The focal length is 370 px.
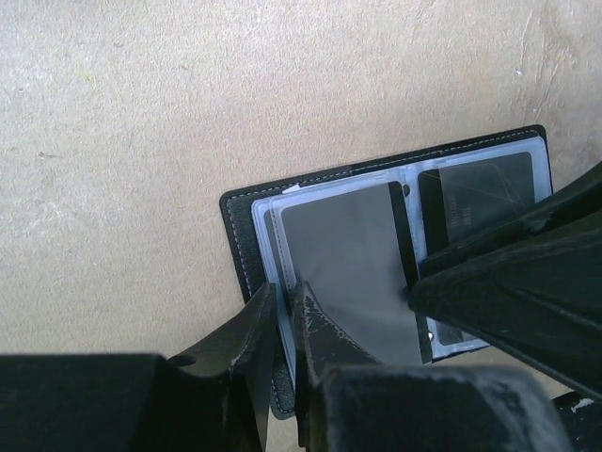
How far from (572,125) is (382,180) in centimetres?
11.0

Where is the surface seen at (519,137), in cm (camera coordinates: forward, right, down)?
(17.2, 10.2, -4.3)

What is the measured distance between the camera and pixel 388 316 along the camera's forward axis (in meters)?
0.165

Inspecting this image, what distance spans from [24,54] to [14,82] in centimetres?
1.1

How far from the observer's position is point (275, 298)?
0.131m

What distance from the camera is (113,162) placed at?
142 mm

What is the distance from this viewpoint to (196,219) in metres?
0.151

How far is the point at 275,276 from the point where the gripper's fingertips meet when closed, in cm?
0.9

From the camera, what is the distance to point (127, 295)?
148mm

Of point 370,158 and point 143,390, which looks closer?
point 143,390

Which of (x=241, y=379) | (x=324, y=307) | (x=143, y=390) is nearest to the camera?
(x=143, y=390)

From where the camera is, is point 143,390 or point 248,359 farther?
point 248,359

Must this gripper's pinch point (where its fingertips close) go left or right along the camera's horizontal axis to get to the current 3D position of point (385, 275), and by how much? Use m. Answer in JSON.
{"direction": "right", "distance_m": 0.043}

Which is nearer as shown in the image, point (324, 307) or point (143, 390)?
point (143, 390)

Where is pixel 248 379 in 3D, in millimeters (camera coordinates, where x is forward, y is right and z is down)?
(69, -11, 29)

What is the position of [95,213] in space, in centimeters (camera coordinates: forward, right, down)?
(14.2, -8.2, -0.6)

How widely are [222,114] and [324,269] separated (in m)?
0.077

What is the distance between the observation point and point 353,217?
0.515 ft

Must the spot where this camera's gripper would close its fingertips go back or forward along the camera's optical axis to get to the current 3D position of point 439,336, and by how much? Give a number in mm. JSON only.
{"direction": "forward", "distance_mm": 26}

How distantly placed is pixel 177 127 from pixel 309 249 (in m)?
0.073

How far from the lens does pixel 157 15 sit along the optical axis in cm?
13.9

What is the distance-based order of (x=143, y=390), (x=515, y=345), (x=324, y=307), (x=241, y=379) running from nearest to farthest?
(x=143, y=390)
(x=241, y=379)
(x=515, y=345)
(x=324, y=307)

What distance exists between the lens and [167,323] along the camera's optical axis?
0.153 meters

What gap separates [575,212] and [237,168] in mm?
132

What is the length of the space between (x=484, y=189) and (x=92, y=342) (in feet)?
0.596

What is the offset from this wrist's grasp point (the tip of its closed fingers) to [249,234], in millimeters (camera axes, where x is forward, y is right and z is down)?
(5, -15, -23)

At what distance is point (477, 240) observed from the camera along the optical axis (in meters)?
0.154
